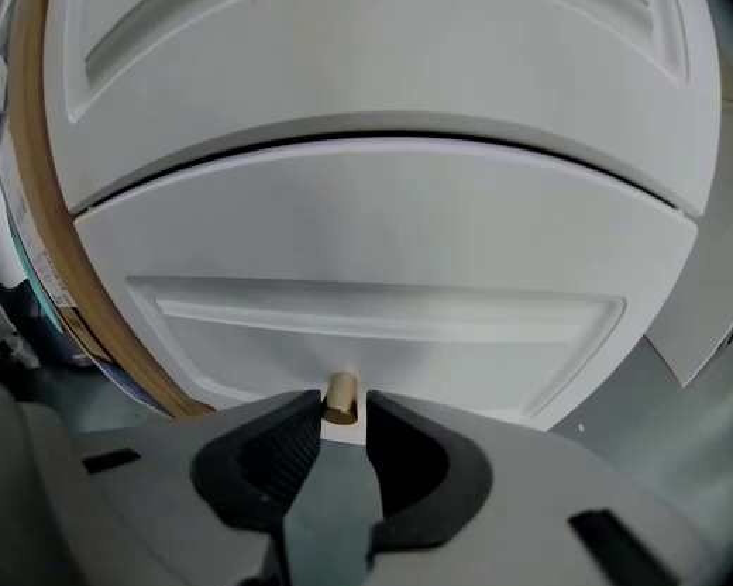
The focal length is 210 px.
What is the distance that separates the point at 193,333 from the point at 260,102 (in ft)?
0.43

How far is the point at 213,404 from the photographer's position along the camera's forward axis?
17.7 cm

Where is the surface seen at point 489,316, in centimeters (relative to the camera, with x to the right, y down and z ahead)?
(5.1, 1.0, 8.2)

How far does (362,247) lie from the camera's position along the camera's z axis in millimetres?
68

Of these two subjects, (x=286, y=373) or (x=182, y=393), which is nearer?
(x=286, y=373)

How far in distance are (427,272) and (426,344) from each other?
0.122 ft

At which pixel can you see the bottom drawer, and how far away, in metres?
(382, 241), 0.066 metres

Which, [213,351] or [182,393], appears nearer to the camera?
[213,351]

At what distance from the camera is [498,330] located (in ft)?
0.28

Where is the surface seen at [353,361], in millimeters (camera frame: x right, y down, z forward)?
(-6, 35, 106)

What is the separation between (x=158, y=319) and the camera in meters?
0.11

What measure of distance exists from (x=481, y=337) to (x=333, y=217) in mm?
79

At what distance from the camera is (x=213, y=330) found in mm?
103

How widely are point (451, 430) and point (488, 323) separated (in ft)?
0.15

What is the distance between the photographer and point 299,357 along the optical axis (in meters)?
0.11

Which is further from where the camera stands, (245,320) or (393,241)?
(245,320)

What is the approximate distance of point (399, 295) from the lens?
8.0 cm

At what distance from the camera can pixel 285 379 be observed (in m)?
0.12
